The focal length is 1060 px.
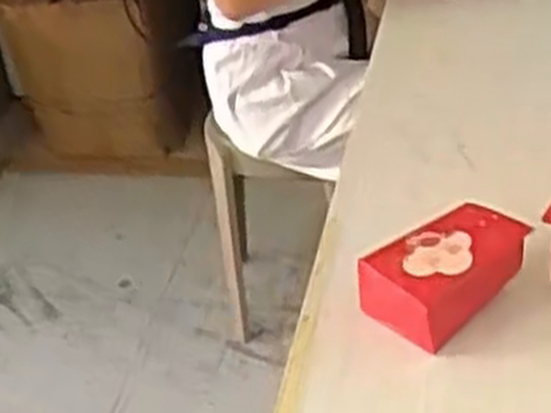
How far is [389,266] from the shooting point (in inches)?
41.19

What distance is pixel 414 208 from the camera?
4.777ft

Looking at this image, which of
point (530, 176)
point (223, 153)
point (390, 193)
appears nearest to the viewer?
point (530, 176)

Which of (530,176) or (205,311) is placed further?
(205,311)

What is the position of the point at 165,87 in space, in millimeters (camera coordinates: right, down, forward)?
(-287, -311, 2818)

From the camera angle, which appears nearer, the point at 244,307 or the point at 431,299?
the point at 431,299

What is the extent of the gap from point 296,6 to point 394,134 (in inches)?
18.25

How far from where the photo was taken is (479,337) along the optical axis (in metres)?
1.045

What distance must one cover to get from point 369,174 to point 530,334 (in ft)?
1.845

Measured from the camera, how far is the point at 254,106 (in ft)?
6.234

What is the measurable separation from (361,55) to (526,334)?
95.6 cm

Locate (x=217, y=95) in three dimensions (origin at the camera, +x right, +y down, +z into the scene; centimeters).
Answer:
(-10.7, -20.7, 199.8)

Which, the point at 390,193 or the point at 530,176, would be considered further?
the point at 390,193

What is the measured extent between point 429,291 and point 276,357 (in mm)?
1276

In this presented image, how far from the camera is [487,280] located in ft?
3.461

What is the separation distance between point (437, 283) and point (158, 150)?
6.534ft

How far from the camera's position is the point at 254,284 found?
94.89 inches

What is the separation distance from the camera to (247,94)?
187.7 cm

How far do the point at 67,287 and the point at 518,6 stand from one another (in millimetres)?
1467

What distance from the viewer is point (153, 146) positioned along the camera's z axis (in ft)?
9.709

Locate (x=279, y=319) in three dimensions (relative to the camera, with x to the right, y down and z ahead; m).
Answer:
(0.009, 0.249, 2.333)

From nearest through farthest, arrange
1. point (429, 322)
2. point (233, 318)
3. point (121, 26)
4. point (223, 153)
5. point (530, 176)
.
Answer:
point (429, 322), point (530, 176), point (223, 153), point (233, 318), point (121, 26)

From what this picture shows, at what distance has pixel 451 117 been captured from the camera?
1.469m
